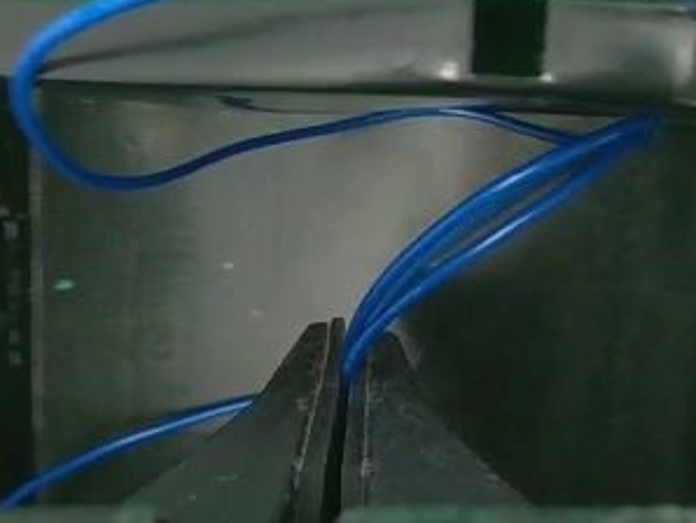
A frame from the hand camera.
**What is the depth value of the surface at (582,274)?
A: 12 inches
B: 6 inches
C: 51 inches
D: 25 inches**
B

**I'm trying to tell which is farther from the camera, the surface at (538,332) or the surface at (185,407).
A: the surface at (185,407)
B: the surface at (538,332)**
A

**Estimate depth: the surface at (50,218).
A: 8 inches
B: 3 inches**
A

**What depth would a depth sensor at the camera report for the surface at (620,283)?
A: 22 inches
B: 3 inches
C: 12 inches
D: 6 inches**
D

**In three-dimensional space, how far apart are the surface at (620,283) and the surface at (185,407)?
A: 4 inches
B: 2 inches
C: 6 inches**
A

